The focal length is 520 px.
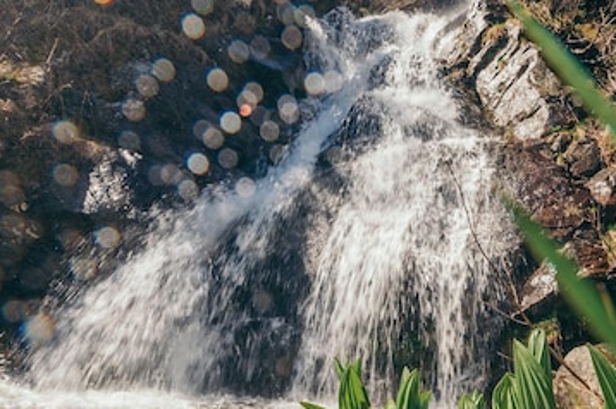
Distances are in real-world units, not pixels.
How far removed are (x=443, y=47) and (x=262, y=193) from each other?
17.4ft

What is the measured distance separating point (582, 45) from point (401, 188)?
3838mm

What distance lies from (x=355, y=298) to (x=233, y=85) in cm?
580

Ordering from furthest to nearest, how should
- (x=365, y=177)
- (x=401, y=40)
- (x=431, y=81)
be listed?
1. (x=401, y=40)
2. (x=431, y=81)
3. (x=365, y=177)

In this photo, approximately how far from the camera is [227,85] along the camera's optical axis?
33.8 feet

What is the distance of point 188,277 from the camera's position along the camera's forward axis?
6881 mm

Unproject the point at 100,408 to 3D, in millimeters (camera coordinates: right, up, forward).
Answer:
(-2012, -1994, 4924)

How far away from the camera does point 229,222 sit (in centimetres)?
789

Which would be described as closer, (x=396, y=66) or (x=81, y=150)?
(x=81, y=150)

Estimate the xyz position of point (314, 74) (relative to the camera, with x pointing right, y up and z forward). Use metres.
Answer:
(0.15, 2.78, 11.63)

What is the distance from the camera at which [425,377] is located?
5371 millimetres

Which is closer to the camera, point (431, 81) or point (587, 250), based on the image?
point (587, 250)

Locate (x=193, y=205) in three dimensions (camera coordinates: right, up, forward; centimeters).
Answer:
(-179, -5, 827)

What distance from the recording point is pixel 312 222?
7431mm

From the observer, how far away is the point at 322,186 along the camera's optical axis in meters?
8.10

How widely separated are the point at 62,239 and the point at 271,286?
3095 millimetres

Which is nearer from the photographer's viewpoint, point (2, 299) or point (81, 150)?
point (2, 299)

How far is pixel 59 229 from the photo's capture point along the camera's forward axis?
745 centimetres

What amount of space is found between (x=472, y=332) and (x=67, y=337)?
15.7 ft

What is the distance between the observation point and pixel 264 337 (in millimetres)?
6140

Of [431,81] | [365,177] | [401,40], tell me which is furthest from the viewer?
[401,40]

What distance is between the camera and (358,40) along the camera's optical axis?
41.9ft

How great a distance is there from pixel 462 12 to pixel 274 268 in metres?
8.34
